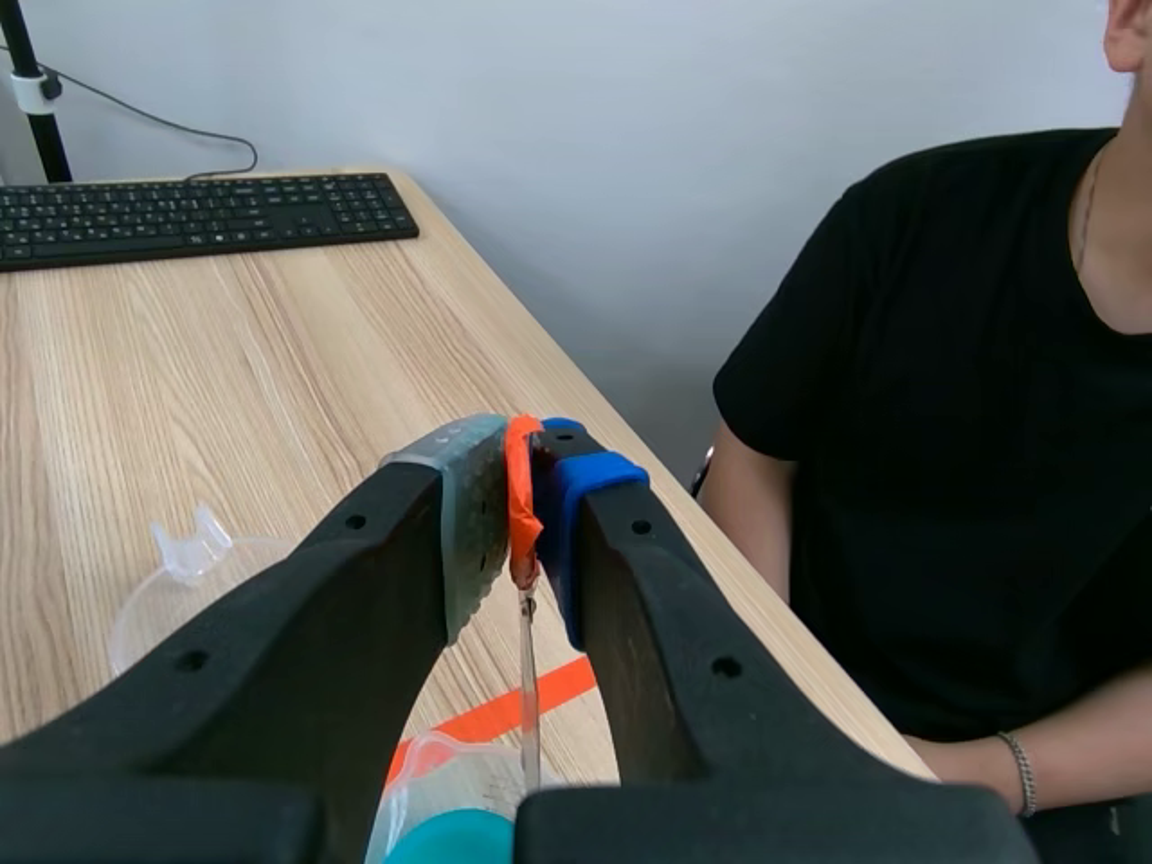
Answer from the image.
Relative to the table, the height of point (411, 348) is 0.000 meters.
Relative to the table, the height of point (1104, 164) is 0.287 meters.
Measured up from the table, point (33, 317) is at 0.000 meters.
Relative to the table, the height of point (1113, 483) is 0.123 meters.
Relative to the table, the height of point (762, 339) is 0.065 meters.
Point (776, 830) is 0.345 meters above the table.
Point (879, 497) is 0.020 meters above the table.
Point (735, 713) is 0.333 meters above the table.
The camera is 0.388 meters above the table.
